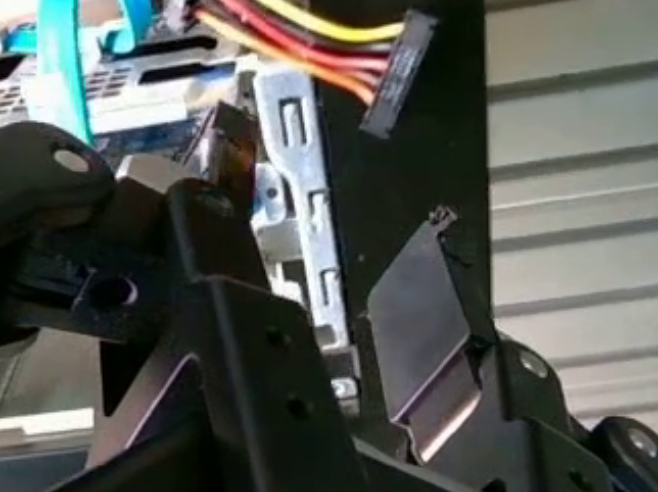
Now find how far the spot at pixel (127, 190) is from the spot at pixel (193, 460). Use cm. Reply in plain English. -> About 5.4 cm, straight-line.
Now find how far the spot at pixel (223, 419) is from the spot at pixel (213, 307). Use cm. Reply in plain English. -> About 1.6 cm, straight-line.
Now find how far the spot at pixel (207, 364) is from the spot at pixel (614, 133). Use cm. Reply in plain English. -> About 33.0 cm, straight-line.
